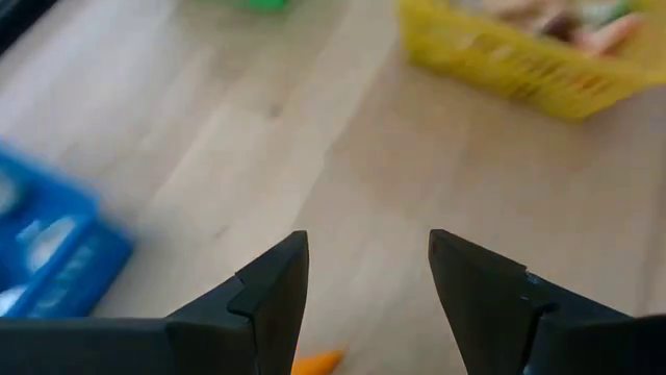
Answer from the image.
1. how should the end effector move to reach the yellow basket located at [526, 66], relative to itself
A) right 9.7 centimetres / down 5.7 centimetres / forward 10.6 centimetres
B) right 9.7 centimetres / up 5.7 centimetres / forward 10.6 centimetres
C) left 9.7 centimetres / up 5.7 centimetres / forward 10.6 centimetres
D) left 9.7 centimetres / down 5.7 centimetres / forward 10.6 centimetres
B
